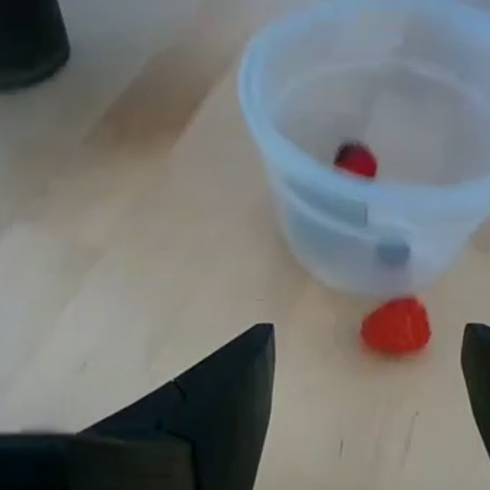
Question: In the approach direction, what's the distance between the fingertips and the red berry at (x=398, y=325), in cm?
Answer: 7.2 cm or so.

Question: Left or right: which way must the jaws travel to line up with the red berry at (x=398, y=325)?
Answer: right

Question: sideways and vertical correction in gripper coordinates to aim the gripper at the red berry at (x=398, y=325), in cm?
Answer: Move 2.3 cm to the right and 3.2 cm down.

